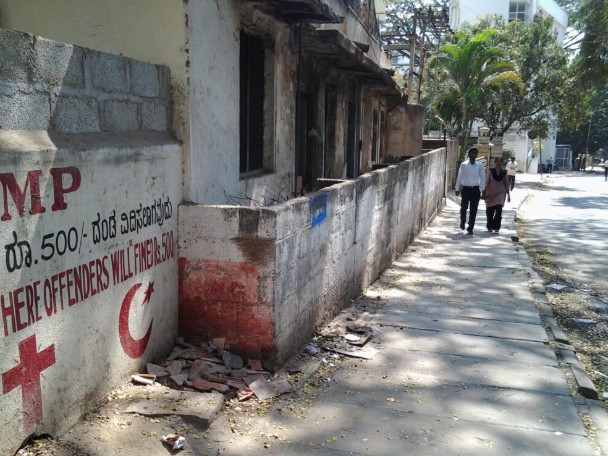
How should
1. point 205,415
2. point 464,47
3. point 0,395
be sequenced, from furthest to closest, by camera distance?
point 464,47 > point 205,415 > point 0,395

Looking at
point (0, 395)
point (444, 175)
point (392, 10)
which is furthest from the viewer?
point (392, 10)

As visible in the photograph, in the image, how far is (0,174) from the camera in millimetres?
2915

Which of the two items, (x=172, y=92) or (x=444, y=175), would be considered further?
(x=444, y=175)

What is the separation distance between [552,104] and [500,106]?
3770mm

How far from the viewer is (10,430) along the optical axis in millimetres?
3044

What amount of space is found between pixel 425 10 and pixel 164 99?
101 feet

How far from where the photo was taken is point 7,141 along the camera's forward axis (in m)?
3.06

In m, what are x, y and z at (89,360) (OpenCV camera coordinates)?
(-1.36, 0.84, 3.72)

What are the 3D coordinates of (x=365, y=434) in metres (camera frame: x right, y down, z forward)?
(0.42, 1.39, 3.98)

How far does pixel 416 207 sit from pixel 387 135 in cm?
662

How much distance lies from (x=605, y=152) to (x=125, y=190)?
6895 cm

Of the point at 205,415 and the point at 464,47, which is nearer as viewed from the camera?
the point at 205,415

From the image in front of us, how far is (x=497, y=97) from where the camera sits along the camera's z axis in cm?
3001

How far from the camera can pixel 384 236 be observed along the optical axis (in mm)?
9169

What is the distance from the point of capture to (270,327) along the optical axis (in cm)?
472

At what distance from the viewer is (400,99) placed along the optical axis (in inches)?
702

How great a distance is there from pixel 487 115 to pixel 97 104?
30336 millimetres

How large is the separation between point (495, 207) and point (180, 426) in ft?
35.6

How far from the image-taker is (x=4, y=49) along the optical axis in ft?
10.1

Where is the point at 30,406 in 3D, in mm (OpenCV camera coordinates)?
(-1482, 966, 3191)

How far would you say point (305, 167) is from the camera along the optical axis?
10.2 meters

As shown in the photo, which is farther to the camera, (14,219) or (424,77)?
(424,77)
